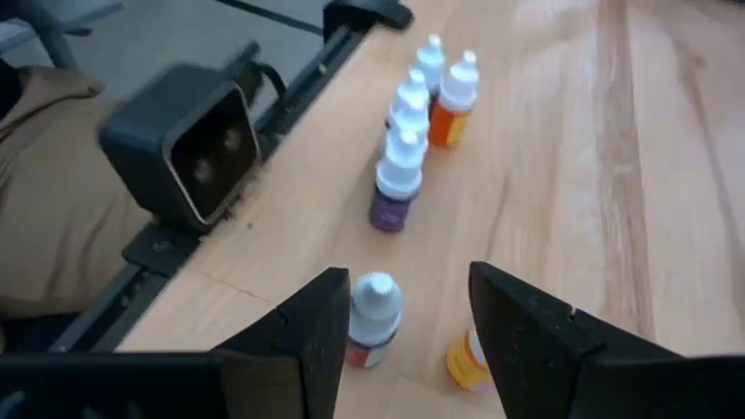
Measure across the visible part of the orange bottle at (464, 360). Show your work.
True span ≈ 1.9 cm
Endpoints: (456, 337), (476, 391)
Span in pixels = √((476 - 456)² + (391 - 337)²) = 58 px
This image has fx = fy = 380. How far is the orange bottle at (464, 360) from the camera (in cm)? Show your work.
Depth = focal length · true span / span in pixels = 380 · 1.9 / 58 = 12.4 cm
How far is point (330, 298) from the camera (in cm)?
8.0
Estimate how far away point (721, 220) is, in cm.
19.4
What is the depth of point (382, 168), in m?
0.143
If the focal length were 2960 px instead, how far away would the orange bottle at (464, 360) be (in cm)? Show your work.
Depth = focal length · true span / span in pixels = 2960 · 1.9 / 58 = 97.0 cm
